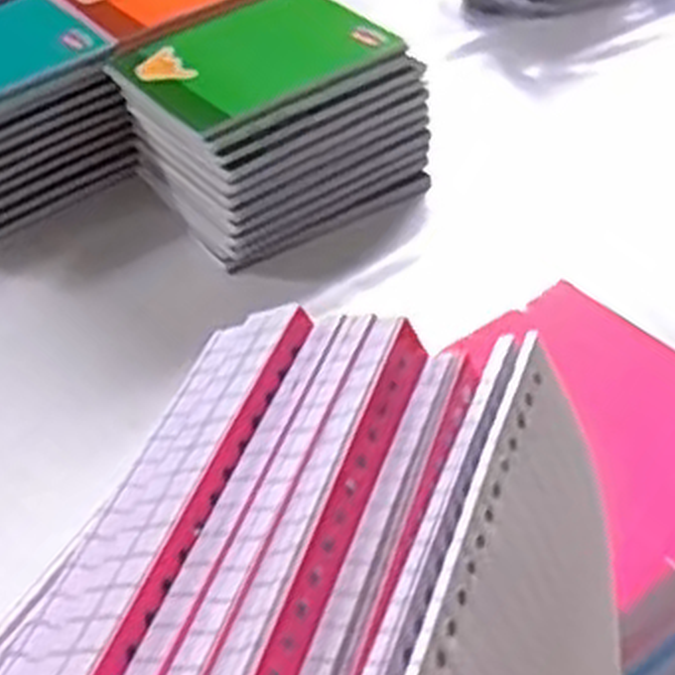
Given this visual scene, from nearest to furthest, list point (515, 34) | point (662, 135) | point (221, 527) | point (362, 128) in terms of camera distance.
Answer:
1. point (221, 527)
2. point (362, 128)
3. point (662, 135)
4. point (515, 34)

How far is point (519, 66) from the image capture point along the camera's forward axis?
41.80 inches

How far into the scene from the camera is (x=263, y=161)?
0.82m

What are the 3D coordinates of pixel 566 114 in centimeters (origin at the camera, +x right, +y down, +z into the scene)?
(21.4, -20.9, 101.9)

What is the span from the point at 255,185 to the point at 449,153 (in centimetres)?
21.5

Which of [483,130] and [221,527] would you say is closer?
[221,527]

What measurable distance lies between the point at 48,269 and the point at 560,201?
427 millimetres

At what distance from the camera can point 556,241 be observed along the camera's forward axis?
0.90 meters

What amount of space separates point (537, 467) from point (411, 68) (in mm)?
690

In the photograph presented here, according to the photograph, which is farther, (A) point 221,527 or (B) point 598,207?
(B) point 598,207

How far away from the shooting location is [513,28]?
110.4cm

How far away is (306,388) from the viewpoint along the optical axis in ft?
0.72

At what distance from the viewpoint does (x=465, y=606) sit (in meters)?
0.20

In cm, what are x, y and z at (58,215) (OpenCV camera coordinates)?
(-23.6, -10.3, 92.3)

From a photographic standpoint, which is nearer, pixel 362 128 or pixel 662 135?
pixel 362 128

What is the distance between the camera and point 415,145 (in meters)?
0.90

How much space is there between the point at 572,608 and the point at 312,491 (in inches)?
2.67

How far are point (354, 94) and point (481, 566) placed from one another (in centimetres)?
68.4

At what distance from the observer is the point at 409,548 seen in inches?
7.92

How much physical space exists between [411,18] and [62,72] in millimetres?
401

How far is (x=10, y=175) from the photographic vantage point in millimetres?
885

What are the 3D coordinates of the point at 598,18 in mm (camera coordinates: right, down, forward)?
(265, -322, 1098)

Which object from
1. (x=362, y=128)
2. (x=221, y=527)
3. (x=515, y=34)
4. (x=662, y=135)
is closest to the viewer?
(x=221, y=527)
